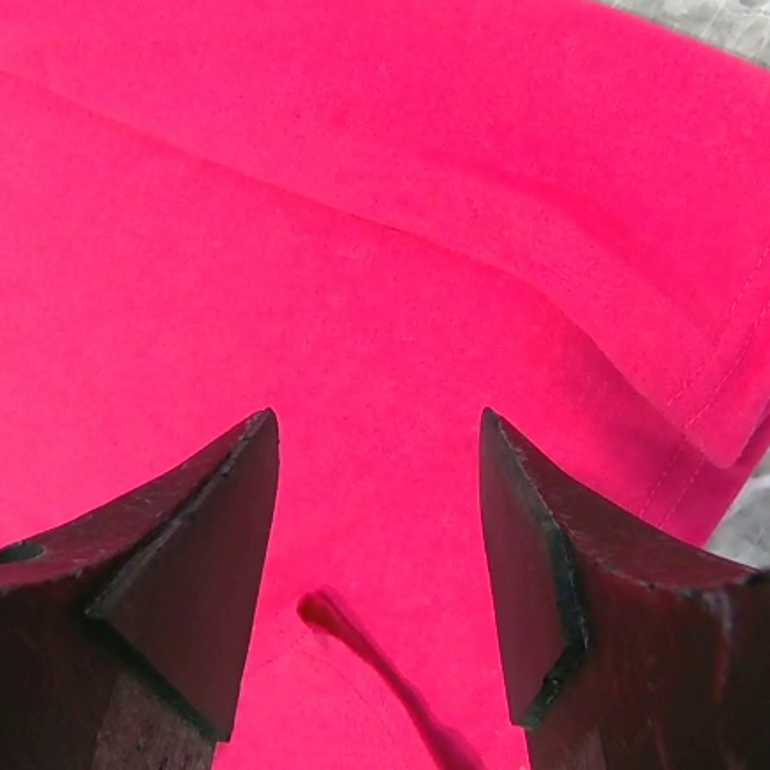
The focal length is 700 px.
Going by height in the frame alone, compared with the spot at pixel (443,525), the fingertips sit higher.
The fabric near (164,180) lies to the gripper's left.
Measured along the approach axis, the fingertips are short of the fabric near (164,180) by 11 centimetres.
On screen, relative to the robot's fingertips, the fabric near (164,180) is higher.
